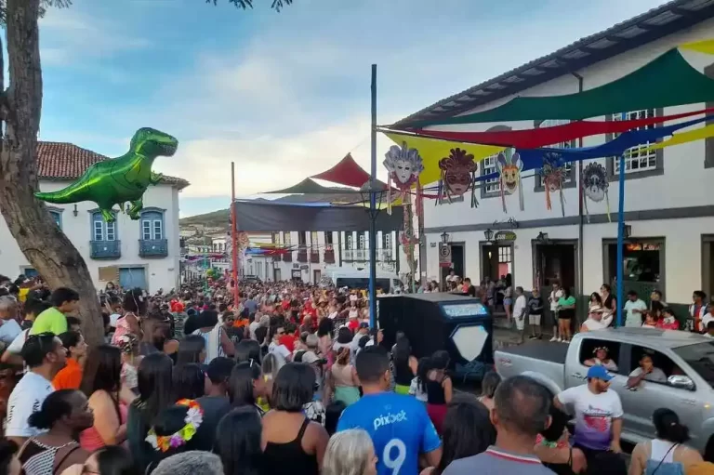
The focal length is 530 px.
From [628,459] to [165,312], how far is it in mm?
9084

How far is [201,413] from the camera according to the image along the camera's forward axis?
3.31 m

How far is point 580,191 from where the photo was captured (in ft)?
46.1

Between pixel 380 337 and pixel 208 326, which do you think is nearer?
pixel 208 326

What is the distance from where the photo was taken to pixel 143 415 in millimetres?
3604

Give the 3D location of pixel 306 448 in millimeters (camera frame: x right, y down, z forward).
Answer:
(-290, 1210, 3061)

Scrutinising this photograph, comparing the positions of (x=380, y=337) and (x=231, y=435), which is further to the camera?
(x=380, y=337)

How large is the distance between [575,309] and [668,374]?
347 inches

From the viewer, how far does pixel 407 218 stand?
15492 mm

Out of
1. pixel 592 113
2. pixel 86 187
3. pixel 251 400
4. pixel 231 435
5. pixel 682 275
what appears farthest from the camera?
pixel 682 275

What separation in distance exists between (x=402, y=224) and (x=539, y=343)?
29.4ft

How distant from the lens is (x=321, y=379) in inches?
258

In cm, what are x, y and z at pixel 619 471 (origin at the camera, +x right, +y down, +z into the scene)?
(213, 190, 434)

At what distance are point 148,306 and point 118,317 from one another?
11.9 feet

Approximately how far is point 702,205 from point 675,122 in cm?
198

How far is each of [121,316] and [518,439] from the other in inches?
317

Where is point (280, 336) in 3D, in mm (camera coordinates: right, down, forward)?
(-1054, 1367, 7340)

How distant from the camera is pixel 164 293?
31.6 m

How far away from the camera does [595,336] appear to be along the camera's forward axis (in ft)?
23.3

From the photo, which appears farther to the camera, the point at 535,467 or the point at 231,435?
the point at 231,435

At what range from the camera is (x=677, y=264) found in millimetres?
12281

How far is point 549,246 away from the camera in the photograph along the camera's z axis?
53.4 ft

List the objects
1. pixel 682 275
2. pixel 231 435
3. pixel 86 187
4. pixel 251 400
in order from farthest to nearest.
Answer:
pixel 682 275 > pixel 86 187 > pixel 251 400 > pixel 231 435
